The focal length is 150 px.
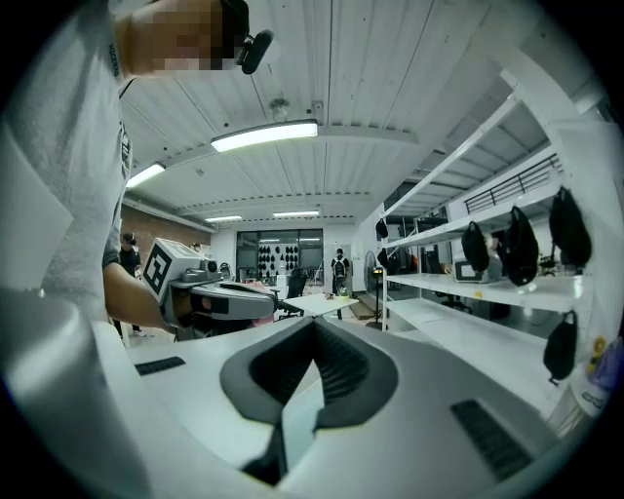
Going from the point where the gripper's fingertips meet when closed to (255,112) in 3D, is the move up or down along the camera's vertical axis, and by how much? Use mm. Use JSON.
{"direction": "up", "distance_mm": 1589}

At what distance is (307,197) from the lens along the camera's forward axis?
3.56 m

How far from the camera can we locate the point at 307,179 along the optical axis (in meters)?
2.89

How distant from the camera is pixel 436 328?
0.91 m

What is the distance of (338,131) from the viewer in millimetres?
1529

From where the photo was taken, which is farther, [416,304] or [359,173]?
[359,173]

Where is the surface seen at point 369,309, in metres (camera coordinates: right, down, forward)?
(1.309, 1.487, 3.161)

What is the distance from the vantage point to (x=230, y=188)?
301.2cm

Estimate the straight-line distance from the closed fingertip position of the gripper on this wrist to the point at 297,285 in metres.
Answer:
2.66

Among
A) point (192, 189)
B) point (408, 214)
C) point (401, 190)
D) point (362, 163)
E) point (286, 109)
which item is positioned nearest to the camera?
point (286, 109)

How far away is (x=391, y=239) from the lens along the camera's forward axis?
17.706ft

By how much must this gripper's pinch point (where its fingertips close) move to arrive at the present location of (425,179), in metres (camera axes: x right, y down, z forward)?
(0.924, -0.589, 0.864)

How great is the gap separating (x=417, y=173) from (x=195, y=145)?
20.187 feet

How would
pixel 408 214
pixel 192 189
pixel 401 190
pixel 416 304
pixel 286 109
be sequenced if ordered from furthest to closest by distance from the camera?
pixel 401 190, pixel 192 189, pixel 408 214, pixel 416 304, pixel 286 109

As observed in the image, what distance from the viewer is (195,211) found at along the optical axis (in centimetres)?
369.1

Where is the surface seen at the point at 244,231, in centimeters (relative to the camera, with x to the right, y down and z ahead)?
(-273.2, -56.8, 556.0)

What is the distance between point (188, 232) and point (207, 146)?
3.99m

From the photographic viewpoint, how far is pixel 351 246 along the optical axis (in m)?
4.96

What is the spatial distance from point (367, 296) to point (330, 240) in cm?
223.7

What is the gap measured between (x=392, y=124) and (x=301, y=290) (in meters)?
3.01

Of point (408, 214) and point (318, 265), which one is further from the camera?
point (318, 265)

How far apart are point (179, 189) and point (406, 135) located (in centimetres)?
454.0

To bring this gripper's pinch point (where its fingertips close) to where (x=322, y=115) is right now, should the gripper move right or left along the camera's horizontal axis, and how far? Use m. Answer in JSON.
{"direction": "right", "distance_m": 0.118}

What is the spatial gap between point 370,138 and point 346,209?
2.99 meters

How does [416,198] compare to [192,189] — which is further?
[192,189]

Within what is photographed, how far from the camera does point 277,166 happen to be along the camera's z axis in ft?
7.85

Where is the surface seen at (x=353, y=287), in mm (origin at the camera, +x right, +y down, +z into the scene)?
(1353, 1379, 4725)
